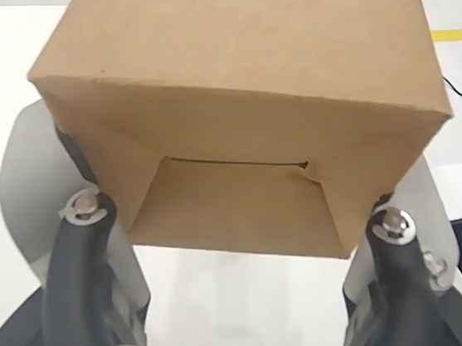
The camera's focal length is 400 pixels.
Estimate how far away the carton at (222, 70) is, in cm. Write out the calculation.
True size: about 8.1 cm
Endpoints: (35, 60), (442, 82)
Size in the image = sqrt((442 - 35)^2 + (82 - 60)^2) = 408 px
Distance = focal length * true size / size in the image = 400 * 8.1 / 408 = 7.9 cm
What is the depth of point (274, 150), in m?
0.09
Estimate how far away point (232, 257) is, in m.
0.31
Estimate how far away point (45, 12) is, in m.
0.56
